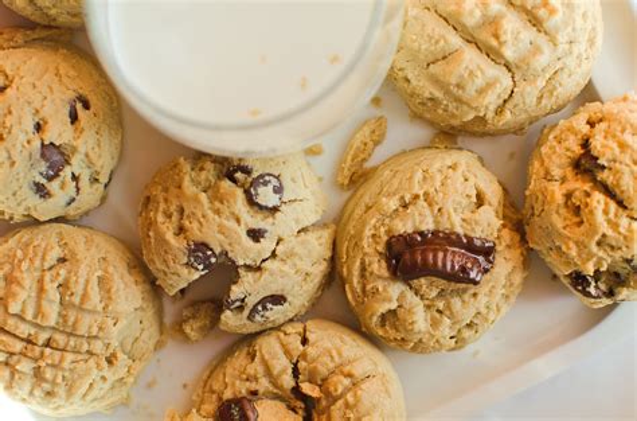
Q1. So how far away from us is the chocolate chip cookie @ column 430, row 250 in this picture (cm)? Round it. Digits only.
A1. 31

Q2. How far back from the lens is the spot at column 28, row 31 (cm)? Round it. Digits only.
A2. 33

Q3. Find the depth of the cookie crumb @ column 360, row 152. In cm, please. Round it. Digits only.
A3. 34

Q4. Tell me how far into the scene the spot at column 104, row 163 sits, measured from the camera. In cm, please. Round it. Digits only.
A4. 33

